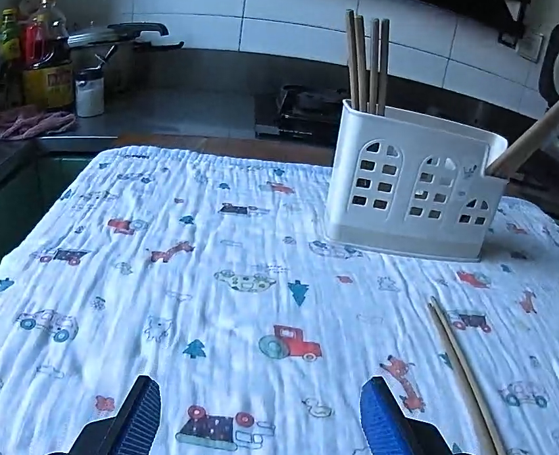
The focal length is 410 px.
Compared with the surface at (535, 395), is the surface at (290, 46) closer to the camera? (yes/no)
no
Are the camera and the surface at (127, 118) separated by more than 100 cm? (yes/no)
no
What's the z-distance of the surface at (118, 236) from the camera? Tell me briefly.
About 38.8 cm.
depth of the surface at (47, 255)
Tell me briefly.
Approximately 33.5 cm.
